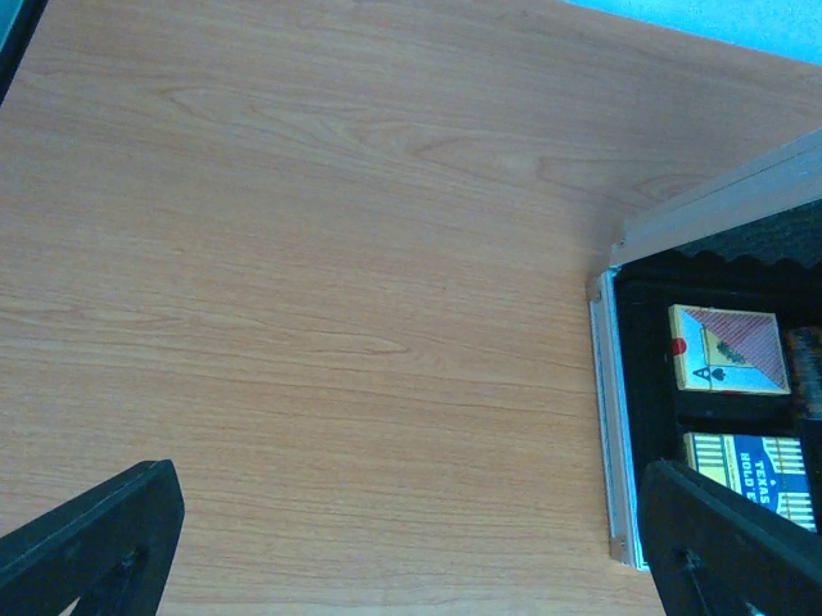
- breadth of the red-backed card deck seen at (726, 349): 0.06 m
- the red-backed card deck seen at (726, 349) distance from viewpoint: 0.38 m
